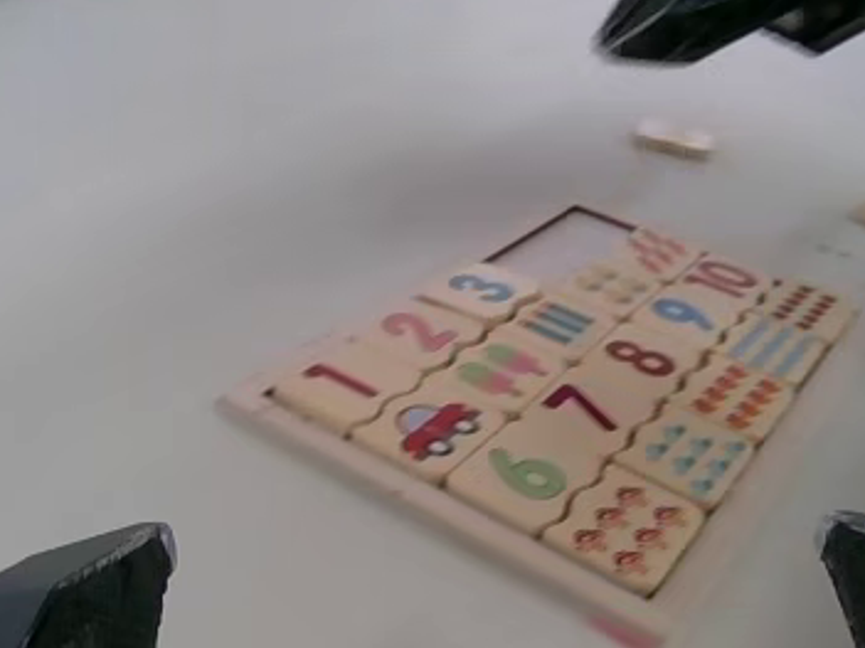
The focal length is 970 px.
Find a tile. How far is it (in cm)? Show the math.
Pixel: (686, 452)
Edge pixels: (640, 429), (736, 479)
Size in pixels = √((736 − 640)² + (479 − 429)²) = 108 px
Real size ≈ 2.8 cm
Distance from the camera = focal length × real size / size in pixels = 970 × 2.8 / 108 = 25.1 cm
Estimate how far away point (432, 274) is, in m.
0.329
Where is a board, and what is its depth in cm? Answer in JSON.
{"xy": [597, 420], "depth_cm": 26.5}
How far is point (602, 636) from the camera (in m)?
0.207
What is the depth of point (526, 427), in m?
0.259
